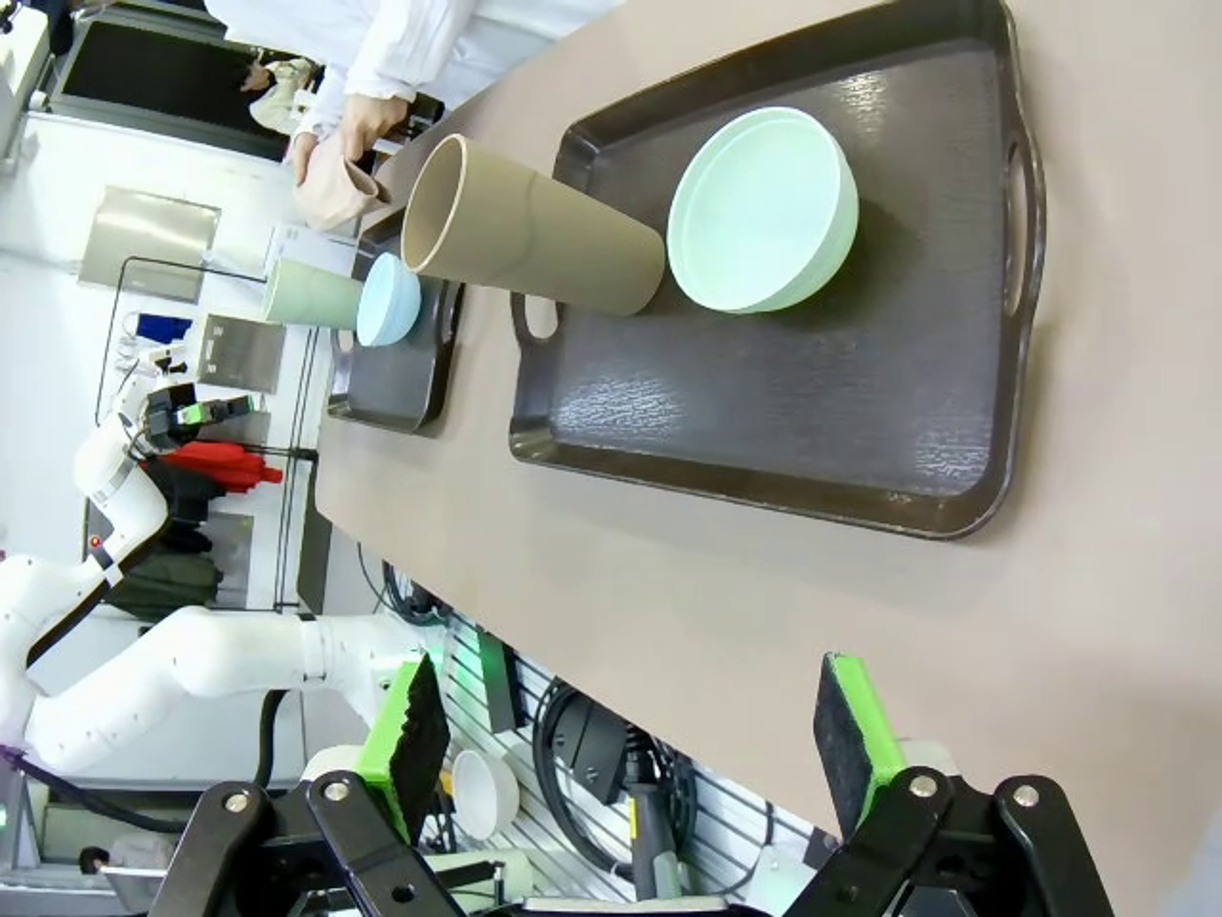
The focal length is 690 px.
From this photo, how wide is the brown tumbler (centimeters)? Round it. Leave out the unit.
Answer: 7
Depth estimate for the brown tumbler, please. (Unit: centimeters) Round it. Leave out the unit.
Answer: 36
